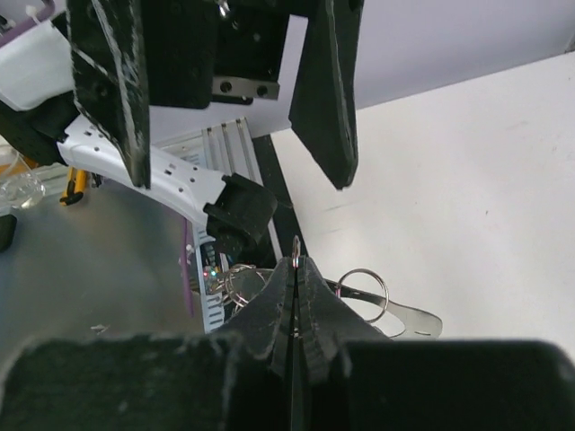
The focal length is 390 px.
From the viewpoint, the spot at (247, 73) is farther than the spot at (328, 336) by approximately 13.6 cm.
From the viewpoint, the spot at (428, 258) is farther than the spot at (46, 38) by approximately 19.4 cm.
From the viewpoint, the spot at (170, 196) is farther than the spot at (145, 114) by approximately 34.7 cm.
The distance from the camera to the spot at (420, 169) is 62.7 cm.
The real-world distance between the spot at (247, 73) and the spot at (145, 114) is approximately 9.8 cm.
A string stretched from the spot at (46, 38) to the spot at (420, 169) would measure 52.0 cm.
